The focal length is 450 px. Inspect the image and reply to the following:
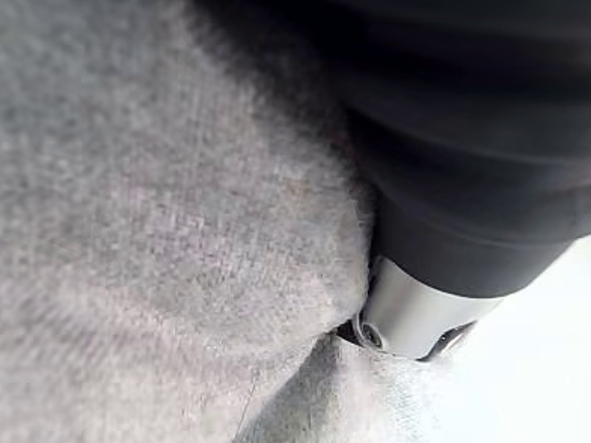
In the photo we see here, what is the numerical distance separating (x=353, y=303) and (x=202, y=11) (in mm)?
52

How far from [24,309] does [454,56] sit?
6.8cm

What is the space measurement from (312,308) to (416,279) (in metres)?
0.019

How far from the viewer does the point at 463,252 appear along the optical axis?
72 millimetres

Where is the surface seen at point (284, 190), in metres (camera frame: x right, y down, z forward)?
(-0.002, -0.005, 0.069)

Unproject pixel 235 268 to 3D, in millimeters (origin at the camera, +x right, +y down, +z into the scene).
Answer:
(-9, 7, 69)

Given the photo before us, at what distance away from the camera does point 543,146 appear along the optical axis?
0.205ft

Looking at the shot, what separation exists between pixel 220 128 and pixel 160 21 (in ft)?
0.052

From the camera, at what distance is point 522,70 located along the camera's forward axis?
0.181ft

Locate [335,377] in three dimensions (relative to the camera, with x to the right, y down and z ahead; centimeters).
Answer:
(0.8, 2.9, 8.5)

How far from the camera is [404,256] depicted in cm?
7.6

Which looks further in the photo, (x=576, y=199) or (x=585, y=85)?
(x=576, y=199)

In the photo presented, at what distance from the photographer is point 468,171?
0.232 feet

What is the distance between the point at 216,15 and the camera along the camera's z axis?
0.208 feet

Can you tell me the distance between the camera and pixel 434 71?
0.063m

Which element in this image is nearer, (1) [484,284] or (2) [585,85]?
(2) [585,85]

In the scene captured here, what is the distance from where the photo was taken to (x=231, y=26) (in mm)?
65

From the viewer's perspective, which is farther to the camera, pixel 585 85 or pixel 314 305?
pixel 314 305

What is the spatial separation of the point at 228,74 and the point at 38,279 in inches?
1.56

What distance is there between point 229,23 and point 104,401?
0.059 meters

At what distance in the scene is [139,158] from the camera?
2.48 inches
